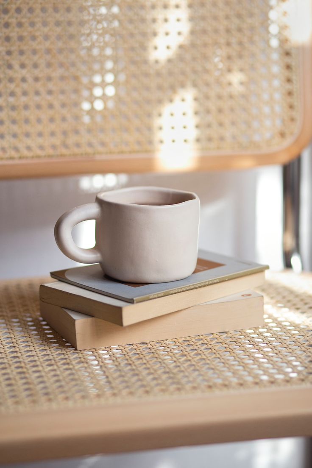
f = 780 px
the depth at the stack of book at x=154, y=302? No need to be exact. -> about 637 millimetres
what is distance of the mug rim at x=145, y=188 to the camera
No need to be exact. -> about 737 millimetres
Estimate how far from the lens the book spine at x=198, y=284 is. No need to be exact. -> about 666 millimetres
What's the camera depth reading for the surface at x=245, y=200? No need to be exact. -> about 1069 millimetres
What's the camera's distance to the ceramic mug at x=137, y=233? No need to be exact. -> about 655 millimetres
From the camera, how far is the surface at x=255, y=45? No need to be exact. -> about 887 millimetres
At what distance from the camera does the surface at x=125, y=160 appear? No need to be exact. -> about 869 millimetres
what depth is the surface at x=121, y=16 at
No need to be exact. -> about 855 millimetres
